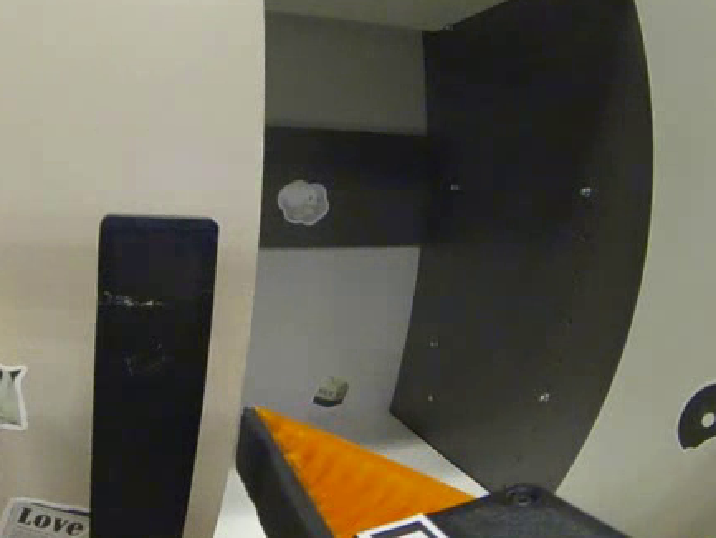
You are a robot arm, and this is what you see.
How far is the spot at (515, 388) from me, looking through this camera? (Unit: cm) 41.8
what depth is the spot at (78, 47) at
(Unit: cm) 12.9
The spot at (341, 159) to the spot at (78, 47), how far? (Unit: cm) 38.7
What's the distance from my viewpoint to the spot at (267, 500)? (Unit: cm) 13.1
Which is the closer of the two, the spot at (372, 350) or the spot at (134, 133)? spot at (134, 133)
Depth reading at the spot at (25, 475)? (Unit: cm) 15.7
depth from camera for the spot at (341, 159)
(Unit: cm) 50.7
